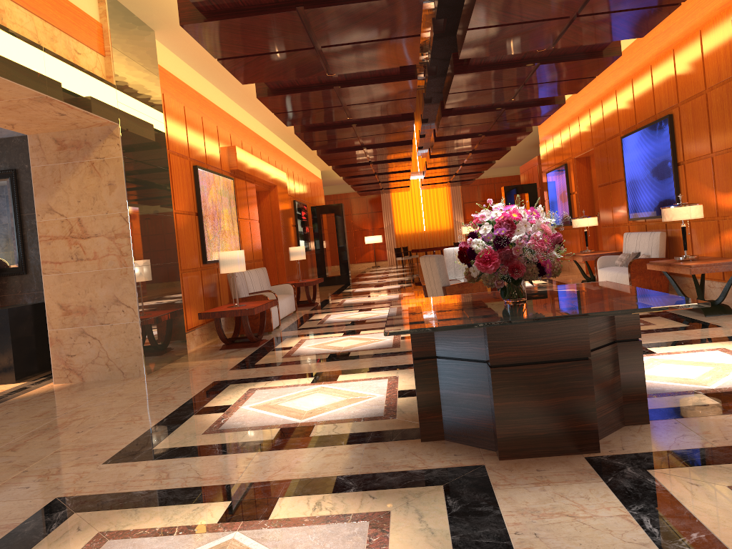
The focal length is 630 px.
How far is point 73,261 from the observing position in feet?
22.6

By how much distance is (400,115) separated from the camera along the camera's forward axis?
11.2m

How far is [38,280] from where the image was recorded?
26.2 feet

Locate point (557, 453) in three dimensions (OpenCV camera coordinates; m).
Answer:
(0.99, 1.06, 3.28)

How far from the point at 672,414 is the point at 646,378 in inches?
36.2

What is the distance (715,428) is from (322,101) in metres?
6.88

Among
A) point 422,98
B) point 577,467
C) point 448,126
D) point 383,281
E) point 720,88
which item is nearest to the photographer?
point 577,467

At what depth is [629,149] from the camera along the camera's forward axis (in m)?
10.6

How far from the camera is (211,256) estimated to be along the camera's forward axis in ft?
31.3

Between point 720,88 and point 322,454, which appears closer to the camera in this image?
point 322,454

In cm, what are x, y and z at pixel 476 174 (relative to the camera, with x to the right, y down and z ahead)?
(403, -271, 2309)

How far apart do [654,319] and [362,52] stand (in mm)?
4459

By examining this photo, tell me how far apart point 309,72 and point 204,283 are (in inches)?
140

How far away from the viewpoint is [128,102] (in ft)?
23.3

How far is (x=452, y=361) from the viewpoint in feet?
11.9

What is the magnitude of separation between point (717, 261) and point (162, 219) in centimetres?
644

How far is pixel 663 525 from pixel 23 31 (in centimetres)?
577

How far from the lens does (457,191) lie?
30593mm

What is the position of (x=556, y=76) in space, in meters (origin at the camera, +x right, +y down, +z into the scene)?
(2.69, -2.45, 8.96)

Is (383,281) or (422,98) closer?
(422,98)

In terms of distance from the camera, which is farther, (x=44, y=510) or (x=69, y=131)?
(x=69, y=131)

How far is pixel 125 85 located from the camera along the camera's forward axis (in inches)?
279

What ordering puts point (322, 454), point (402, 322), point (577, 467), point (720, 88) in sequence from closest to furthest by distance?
1. point (577, 467)
2. point (402, 322)
3. point (322, 454)
4. point (720, 88)
